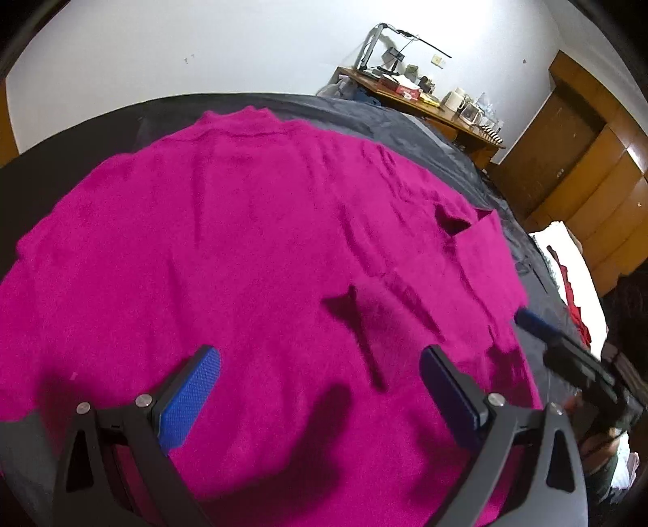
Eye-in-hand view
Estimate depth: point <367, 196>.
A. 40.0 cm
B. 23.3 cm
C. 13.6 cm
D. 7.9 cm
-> B
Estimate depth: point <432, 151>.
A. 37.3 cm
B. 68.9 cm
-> A
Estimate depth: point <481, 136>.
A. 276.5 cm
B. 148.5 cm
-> B
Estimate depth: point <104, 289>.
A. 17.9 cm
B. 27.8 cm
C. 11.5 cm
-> C
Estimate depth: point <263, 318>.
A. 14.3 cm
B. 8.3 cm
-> A
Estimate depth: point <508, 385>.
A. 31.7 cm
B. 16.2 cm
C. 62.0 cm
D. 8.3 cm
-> B
